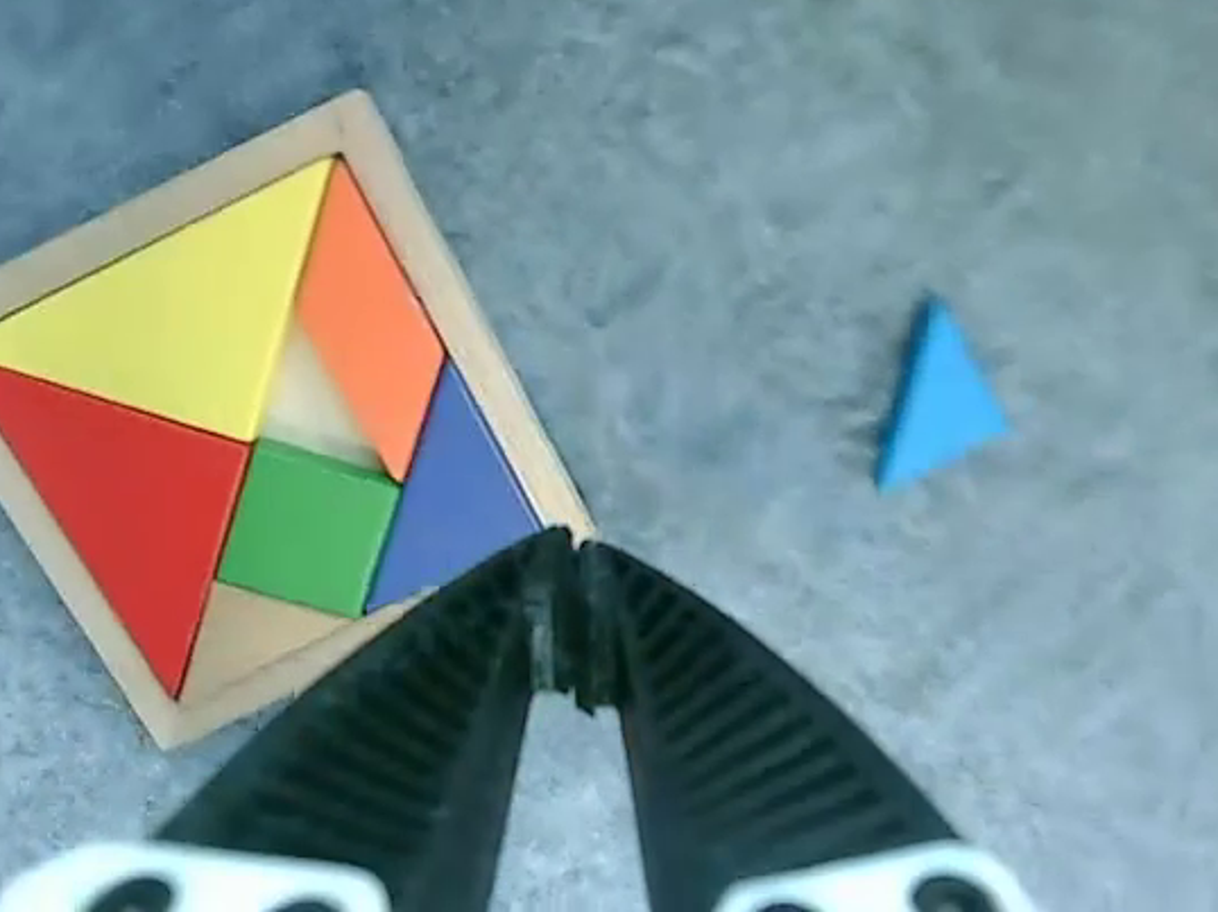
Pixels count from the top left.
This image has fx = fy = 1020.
### What gripper opening do I need for the green square? Give it in centimeters.
3.4 centimetres

### Checking: how far is the wooden tray from my camera right now? Give it in centimeters.
23.6 centimetres

### Along the viewing direction, how far away is the yellow triangle at x=177, y=311? Give it in centimeters.
23.1 centimetres

### From the green square at x=306, y=528, how far is the yellow triangle at x=177, y=311? Give it in centimeters.
5.8 centimetres

